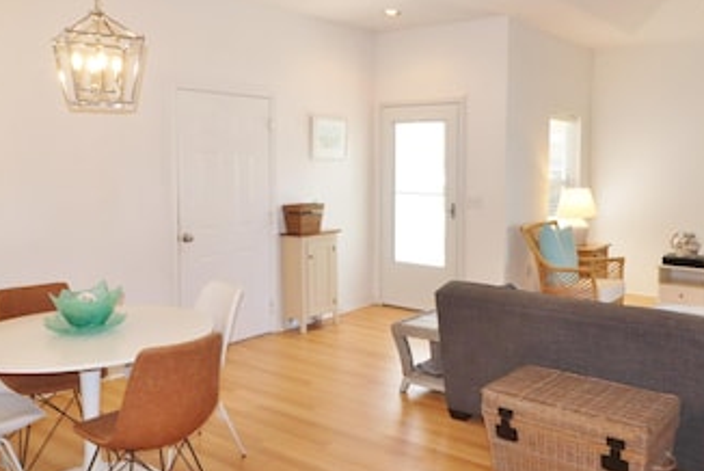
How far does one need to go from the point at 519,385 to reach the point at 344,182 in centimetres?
349

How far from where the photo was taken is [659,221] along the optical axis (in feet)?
21.7

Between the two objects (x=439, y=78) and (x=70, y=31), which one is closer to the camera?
(x=70, y=31)

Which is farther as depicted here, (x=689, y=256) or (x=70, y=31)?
(x=689, y=256)

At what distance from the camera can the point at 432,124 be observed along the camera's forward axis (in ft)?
19.5

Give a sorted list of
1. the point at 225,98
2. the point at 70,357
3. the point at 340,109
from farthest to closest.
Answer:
the point at 340,109 → the point at 225,98 → the point at 70,357

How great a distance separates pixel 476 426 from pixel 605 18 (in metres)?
4.01

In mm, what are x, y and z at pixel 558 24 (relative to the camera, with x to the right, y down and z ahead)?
(1955, -1990, 5745)

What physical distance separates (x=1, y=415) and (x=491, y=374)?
2.23 meters

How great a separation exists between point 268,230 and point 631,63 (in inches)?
171

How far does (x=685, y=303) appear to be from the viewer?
5.69 meters

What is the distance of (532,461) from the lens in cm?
279

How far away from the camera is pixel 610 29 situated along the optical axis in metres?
5.95

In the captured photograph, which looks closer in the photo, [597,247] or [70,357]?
[70,357]

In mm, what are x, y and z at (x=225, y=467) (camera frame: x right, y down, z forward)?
(-586, 1097, 3165)

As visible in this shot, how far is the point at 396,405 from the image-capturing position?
3.86 meters

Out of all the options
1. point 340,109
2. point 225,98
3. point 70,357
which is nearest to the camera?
point 70,357

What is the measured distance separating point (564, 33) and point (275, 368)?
14.0 feet

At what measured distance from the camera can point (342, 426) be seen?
3.58 m

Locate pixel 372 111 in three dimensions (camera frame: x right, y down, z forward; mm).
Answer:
(224, -1249, 6274)

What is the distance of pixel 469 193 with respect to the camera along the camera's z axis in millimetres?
5787

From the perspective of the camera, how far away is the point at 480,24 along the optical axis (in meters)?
5.55

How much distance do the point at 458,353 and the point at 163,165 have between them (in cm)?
255
